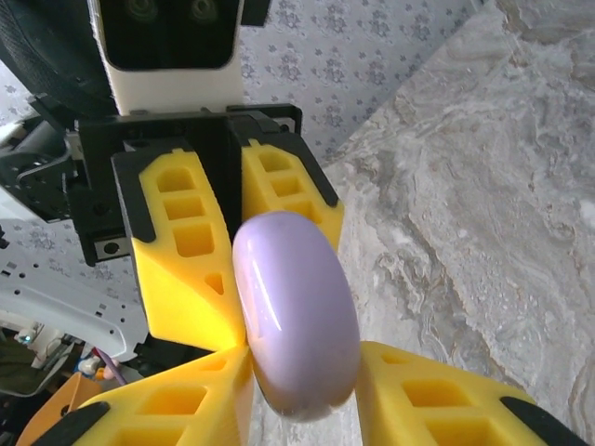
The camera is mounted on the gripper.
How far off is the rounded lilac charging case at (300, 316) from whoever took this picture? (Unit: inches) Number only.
2.8

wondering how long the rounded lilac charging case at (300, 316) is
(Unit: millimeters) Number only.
47

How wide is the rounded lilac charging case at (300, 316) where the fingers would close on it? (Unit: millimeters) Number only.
24

